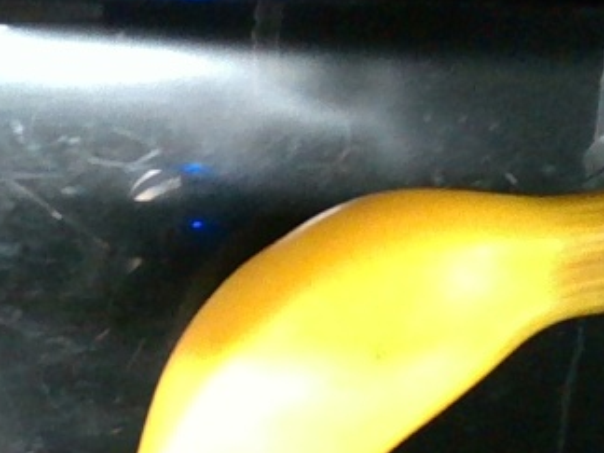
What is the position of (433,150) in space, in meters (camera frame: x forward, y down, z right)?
(0.146, -0.015, 0.026)

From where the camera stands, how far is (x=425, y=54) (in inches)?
5.65

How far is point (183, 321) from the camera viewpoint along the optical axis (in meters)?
0.145

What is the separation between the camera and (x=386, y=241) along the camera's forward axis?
0.360 ft

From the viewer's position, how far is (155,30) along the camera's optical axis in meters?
0.137

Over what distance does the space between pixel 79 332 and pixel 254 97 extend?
0.191ft

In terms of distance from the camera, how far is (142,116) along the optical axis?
0.139m

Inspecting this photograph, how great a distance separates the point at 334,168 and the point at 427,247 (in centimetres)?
4.1

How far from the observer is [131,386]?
0.146 metres

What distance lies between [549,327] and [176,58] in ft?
0.308

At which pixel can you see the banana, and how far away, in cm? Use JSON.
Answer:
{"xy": [370, 327], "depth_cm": 10.6}

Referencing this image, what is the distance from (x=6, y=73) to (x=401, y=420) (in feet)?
0.312

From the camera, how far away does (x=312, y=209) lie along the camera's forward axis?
14.5 cm

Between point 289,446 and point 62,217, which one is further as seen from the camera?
point 62,217

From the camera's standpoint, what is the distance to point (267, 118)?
142 mm

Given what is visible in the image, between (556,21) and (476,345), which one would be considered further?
(556,21)

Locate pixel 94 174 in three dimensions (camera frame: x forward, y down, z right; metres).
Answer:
(0.140, -0.010, -0.040)
